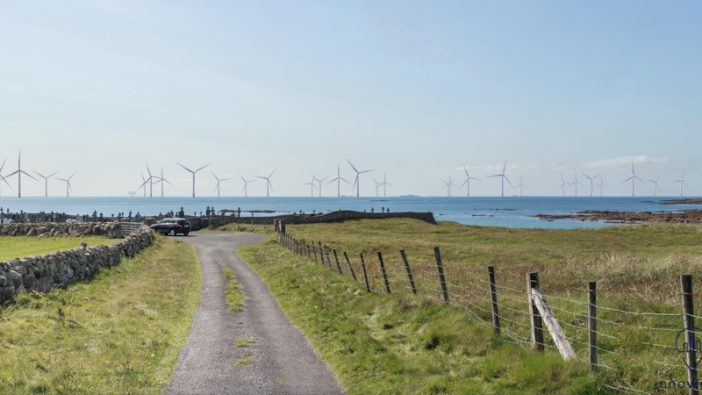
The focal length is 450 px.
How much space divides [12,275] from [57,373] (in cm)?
691

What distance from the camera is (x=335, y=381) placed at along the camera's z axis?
29.4 ft

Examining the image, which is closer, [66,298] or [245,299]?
[66,298]

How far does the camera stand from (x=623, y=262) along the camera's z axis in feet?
57.4

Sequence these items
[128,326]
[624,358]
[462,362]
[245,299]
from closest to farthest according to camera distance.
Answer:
[624,358], [462,362], [128,326], [245,299]

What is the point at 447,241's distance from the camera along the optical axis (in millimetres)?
47312

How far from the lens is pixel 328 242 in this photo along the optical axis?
42000 millimetres

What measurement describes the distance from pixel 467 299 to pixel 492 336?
302 cm

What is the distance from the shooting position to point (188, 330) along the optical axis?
12688mm

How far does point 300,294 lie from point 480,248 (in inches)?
873

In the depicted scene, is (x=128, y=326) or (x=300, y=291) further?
(x=300, y=291)

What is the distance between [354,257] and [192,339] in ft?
75.1

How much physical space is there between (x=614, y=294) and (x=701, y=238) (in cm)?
4450

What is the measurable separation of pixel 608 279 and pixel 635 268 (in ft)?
6.40

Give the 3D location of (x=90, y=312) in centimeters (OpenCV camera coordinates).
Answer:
(-779, 345, 1347)

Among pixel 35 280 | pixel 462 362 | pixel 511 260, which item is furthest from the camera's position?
pixel 511 260

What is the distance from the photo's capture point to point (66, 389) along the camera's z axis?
796 centimetres

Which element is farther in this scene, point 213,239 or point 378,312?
point 213,239

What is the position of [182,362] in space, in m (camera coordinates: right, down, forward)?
(-3.74, 3.64, 9.96)

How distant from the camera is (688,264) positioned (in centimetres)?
1745

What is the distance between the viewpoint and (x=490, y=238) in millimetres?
49375

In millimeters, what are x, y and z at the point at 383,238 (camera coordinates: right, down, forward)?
(3767, 4672, 51531)

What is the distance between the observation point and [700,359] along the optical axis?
6.35 meters
